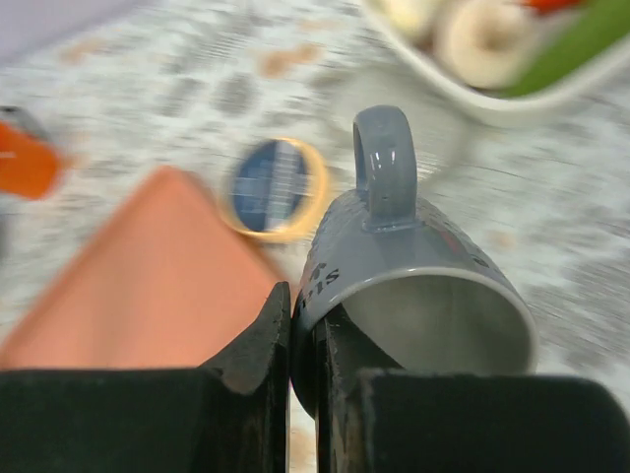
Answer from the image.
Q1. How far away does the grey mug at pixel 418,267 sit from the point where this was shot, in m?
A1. 0.104 m

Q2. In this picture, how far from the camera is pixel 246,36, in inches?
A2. 20.9 in

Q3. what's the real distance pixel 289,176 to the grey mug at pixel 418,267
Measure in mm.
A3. 310 mm

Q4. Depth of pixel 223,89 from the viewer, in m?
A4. 0.521 m

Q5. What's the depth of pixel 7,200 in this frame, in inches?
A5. 24.8 in

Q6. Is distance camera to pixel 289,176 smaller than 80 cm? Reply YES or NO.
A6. YES

